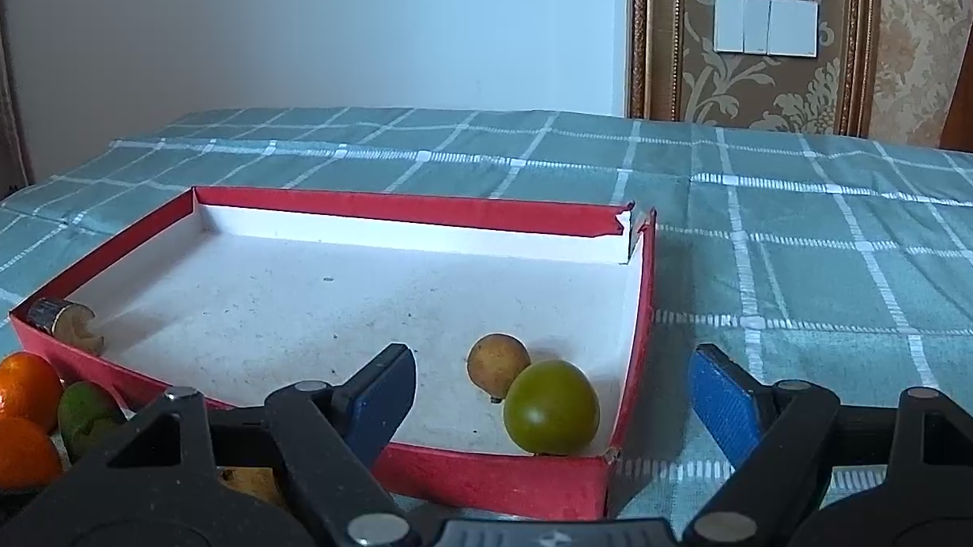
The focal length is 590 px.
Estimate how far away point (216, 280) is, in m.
0.311
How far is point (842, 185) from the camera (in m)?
0.459
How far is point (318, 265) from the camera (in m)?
0.332
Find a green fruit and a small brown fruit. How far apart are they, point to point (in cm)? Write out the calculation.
Green fruit: at (552, 402), depth ≈ 19.4 cm
Small brown fruit: at (499, 356), depth ≈ 22.8 cm
Difference in the image plane ≈ 2.2 cm
Depth difference = 22.8 − 19.4 = 3.4 cm
Straight-line distance = √(difference in the image plane² + depth difference²) = √(2.2² + 3.4²) = 4.0 cm
